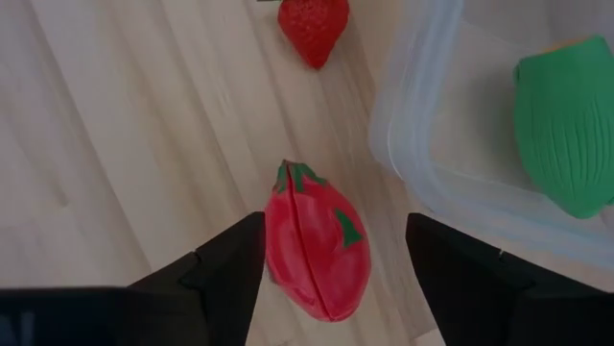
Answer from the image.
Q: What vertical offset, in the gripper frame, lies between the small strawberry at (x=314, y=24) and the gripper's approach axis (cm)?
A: up 7.1 centimetres
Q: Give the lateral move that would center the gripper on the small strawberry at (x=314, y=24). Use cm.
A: left 0.8 centimetres
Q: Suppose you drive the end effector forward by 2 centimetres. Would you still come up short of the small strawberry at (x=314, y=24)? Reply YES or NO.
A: YES
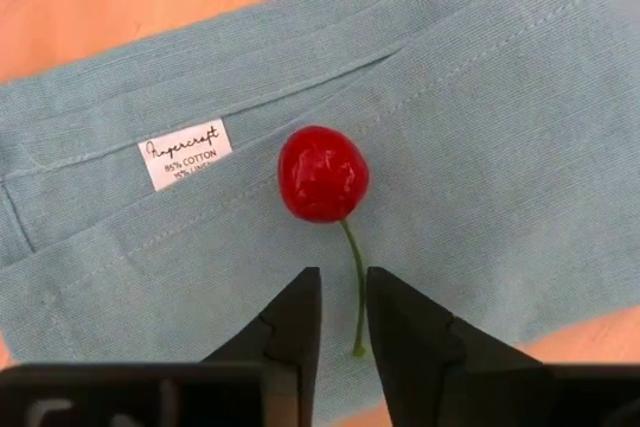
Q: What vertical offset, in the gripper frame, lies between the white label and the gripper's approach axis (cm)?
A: up 3.3 centimetres
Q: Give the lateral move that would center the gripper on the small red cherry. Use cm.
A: left 0.8 centimetres
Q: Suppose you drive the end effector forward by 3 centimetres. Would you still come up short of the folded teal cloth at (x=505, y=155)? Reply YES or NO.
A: NO
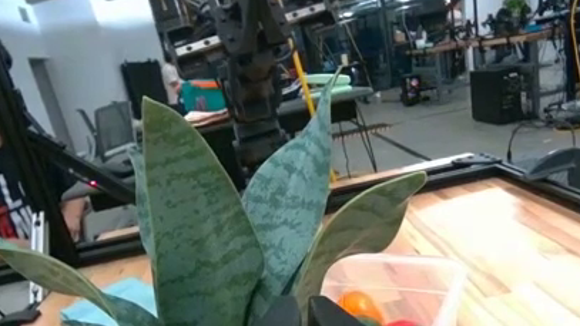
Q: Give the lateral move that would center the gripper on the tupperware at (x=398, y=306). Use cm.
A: right 9.9 centimetres
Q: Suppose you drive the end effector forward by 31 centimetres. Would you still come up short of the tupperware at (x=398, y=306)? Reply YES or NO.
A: NO
